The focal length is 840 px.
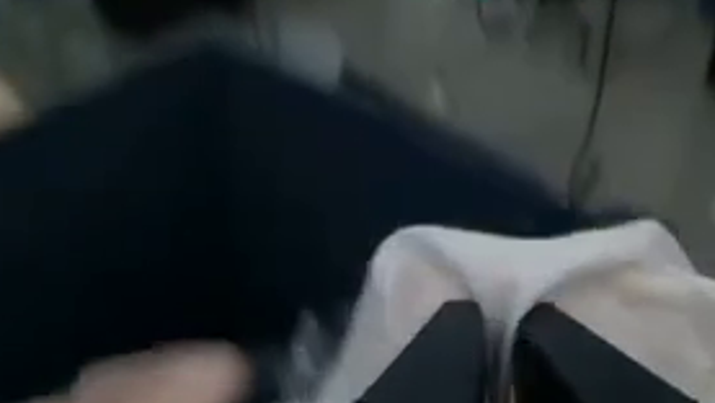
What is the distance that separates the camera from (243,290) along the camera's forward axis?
1.478 ft

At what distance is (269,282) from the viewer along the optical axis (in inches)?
17.05

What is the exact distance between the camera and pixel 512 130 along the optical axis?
1910 mm

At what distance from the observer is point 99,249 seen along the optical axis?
0.394 metres

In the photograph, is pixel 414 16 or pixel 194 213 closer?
pixel 194 213

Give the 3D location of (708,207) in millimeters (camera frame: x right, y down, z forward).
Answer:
(779, 15, 1803)

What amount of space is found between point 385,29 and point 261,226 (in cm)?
182.2

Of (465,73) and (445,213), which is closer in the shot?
(445,213)

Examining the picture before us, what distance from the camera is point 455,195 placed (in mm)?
337

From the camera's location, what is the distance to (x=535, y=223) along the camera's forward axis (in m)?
0.318

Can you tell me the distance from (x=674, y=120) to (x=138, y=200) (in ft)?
6.049

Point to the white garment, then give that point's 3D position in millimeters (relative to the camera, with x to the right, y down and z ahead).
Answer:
[579,298], at (29, 13, 107)

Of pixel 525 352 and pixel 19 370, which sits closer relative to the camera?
pixel 525 352

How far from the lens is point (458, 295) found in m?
0.111

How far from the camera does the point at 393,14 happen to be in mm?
2235

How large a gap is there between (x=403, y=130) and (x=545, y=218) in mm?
69

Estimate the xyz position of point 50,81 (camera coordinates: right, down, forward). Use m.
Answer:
(-0.705, -0.277, 1.973)

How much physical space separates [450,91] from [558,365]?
77.05 inches
